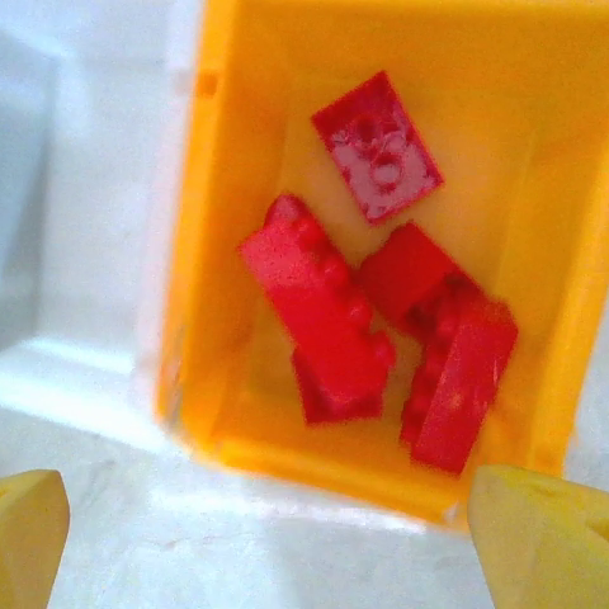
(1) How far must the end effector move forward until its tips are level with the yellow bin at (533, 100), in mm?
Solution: 123
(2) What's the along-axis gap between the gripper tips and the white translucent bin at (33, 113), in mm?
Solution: 193
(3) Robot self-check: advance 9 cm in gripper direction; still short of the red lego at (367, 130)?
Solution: Yes.
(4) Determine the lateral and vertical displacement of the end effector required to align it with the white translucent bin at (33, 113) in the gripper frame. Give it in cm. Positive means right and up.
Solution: (-11.3, 5.0)
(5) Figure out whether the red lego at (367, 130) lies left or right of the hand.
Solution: right
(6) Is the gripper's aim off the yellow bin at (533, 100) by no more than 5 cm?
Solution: No.
